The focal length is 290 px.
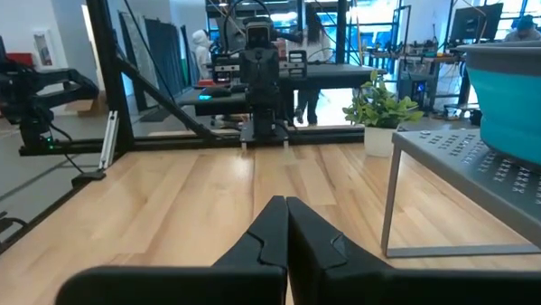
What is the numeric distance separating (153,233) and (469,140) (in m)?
0.395

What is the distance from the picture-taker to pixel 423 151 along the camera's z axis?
0.847ft

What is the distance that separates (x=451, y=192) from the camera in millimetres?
503

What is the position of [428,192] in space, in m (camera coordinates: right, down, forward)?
(0.267, 0.067, 0.505)

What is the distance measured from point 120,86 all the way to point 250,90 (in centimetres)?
30.8

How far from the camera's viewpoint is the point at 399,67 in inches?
156.59

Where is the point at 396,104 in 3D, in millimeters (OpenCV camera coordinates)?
(257, -97, 611)

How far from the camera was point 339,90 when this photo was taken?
1092mm

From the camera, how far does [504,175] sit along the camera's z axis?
207 millimetres

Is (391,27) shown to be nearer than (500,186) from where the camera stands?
No

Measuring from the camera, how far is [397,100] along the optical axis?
624 millimetres

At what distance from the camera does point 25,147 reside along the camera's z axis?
2.392 ft

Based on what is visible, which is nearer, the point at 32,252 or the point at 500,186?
the point at 500,186

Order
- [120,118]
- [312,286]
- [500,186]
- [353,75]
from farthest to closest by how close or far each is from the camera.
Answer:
[353,75], [120,118], [500,186], [312,286]

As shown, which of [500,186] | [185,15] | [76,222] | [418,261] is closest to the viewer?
[500,186]

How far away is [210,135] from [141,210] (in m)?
0.325

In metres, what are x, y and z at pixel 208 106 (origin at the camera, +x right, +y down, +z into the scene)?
(-0.225, -0.165, 1.062)

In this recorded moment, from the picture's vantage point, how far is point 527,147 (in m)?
0.196

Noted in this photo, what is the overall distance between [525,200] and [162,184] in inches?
20.78

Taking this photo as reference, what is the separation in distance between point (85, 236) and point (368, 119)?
54.7cm

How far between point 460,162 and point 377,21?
4330mm

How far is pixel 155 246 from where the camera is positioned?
0.383m
